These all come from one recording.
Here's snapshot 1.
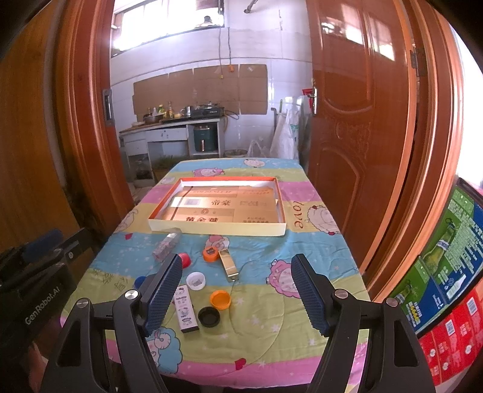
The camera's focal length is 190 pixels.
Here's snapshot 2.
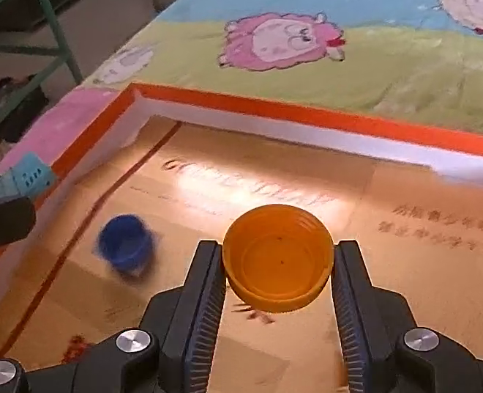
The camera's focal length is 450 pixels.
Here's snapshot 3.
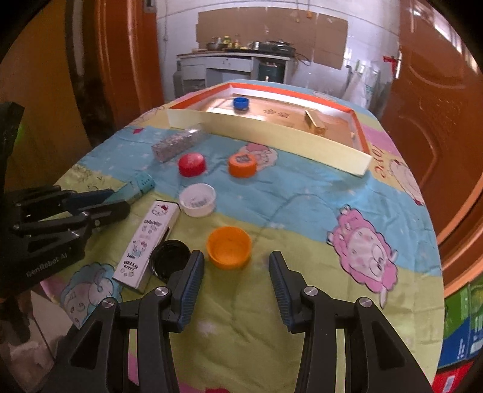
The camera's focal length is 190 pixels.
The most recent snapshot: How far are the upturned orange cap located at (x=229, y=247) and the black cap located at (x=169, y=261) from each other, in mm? Around 43 millimeters, point to point.
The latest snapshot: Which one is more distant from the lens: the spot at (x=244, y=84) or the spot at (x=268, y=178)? I'd go with the spot at (x=244, y=84).
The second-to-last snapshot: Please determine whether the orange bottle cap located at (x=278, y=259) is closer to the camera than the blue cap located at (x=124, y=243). Yes.
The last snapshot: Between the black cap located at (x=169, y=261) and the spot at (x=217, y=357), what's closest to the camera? The spot at (x=217, y=357) is closer to the camera.
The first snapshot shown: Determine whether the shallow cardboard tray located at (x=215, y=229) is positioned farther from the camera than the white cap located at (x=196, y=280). Yes.
